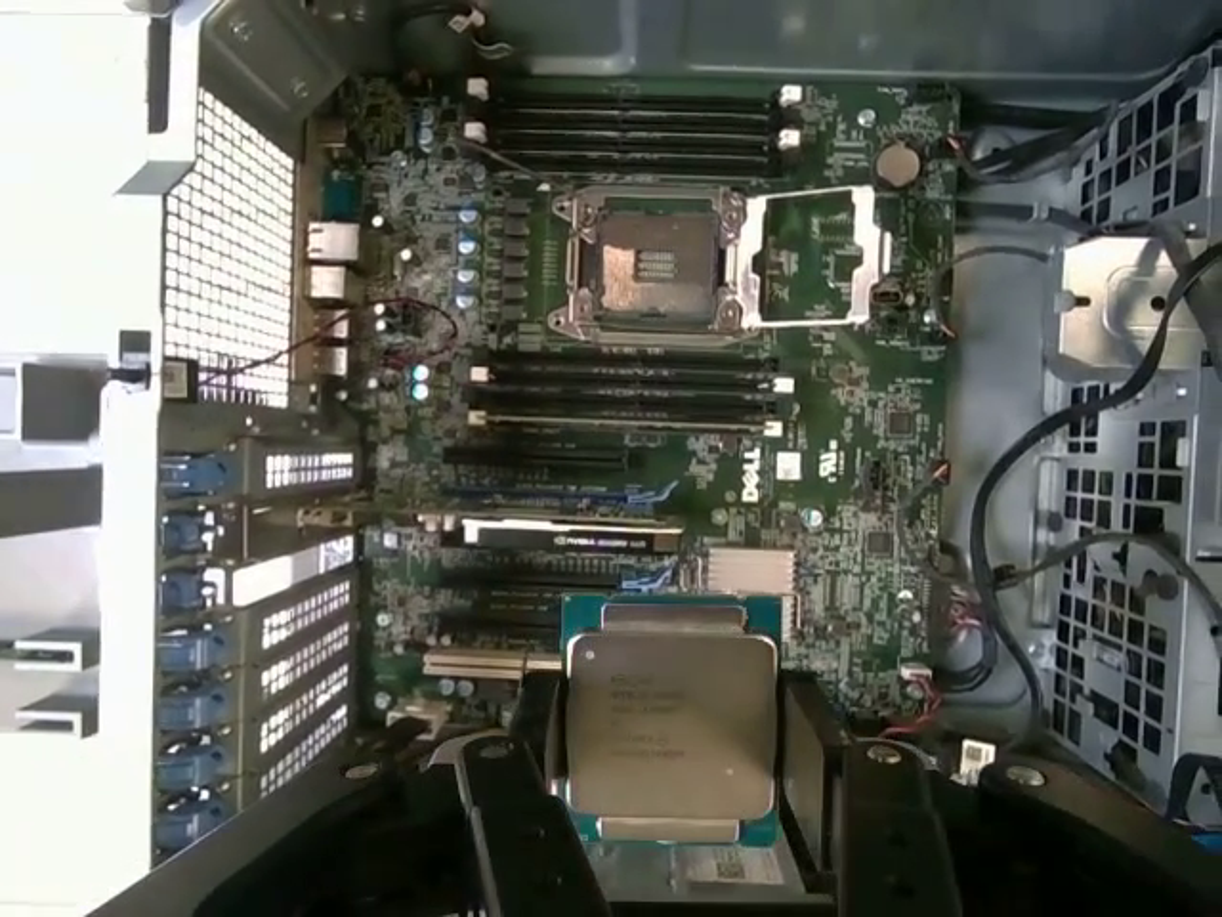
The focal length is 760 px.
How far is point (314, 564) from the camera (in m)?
0.330
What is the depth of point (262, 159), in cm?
30.7
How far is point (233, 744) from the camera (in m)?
0.272
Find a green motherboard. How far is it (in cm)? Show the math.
Pixel: (655, 352)
Edge pixels: (363, 400), (944, 400)
Span in the image = 944 - 363 = 581 px
True span ≈ 28.5 cm
Depth = focal length · true span / span in the image = 760 · 28.5 / 581 = 37.3 cm
